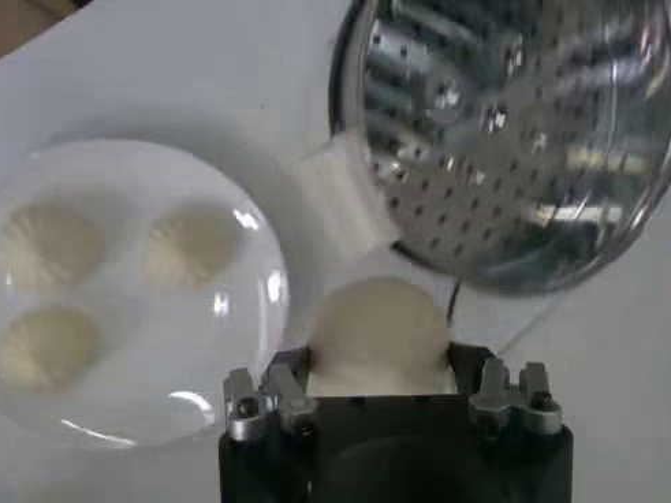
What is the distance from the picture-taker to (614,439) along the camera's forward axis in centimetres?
68.7

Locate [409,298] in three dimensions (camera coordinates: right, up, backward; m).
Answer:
(0.038, -0.024, -0.231)

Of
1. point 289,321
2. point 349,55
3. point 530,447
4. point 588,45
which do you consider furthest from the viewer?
point 289,321

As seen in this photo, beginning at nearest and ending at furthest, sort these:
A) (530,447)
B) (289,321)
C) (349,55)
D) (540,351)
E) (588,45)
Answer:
(530,447)
(349,55)
(588,45)
(289,321)
(540,351)

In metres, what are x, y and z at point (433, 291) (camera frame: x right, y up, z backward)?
(0.129, -0.053, -0.580)

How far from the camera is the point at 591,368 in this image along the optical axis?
0.646 m

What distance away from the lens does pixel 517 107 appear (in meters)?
0.400

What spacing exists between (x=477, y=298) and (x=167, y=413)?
16.03 inches

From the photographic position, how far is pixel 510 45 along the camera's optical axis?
0.387 m

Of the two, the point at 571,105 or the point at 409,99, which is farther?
the point at 571,105

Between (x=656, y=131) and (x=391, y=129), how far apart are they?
0.238m

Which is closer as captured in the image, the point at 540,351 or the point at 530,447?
the point at 530,447

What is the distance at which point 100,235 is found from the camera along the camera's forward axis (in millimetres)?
468

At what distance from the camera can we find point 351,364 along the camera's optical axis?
222 millimetres

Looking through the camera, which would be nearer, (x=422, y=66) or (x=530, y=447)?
(x=530, y=447)

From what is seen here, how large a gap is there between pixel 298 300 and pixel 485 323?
0.868 feet

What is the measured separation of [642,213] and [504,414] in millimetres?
310

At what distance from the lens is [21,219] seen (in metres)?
0.442

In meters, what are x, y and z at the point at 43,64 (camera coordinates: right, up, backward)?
(-0.267, 0.171, -0.434)

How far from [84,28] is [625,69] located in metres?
0.506

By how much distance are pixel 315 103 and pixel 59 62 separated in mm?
242

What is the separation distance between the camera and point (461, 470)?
0.403 feet

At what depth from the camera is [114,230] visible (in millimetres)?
470
